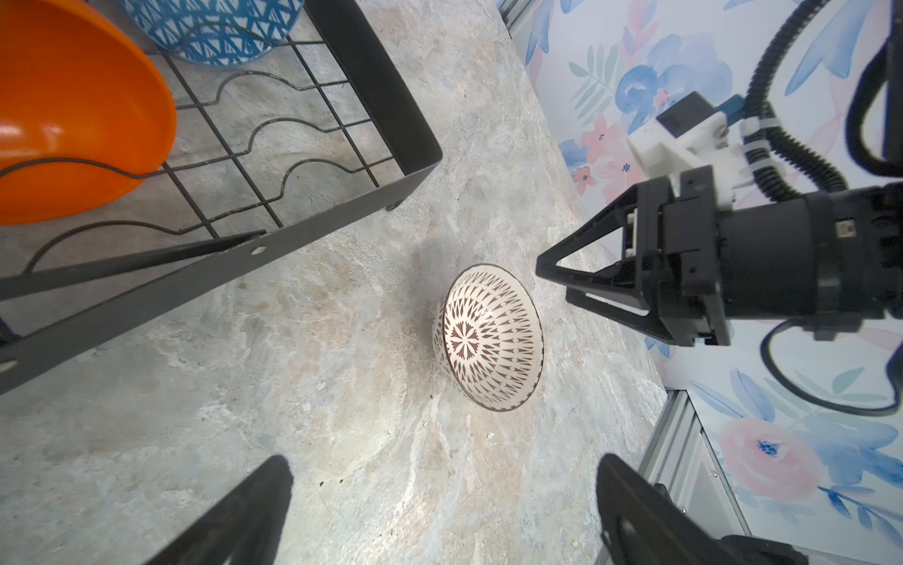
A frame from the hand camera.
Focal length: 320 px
gripper translation to the plain orange bowl at <86, 99> (cm; positive means left and down and forward):
(16.8, -9.7, 11.3)
pre-approach TCP alignment for the blue-floral bowl at <214, 32> (cm; use signs: + is left and down):
(16.4, -14.2)
the orange-white patterned bowl at <487, 330> L/R of the fingertips:
right
the orange-white patterned bowl at <487, 330> forward offset from the fingertips along the approach axis (cm):
19.8
